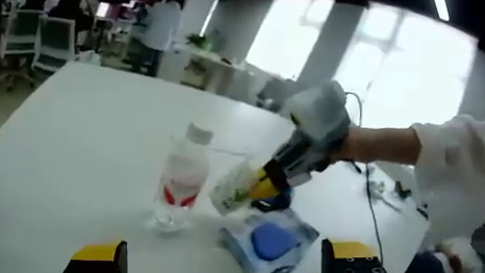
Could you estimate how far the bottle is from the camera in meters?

0.269 m.

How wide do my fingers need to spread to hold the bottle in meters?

0.053 m.

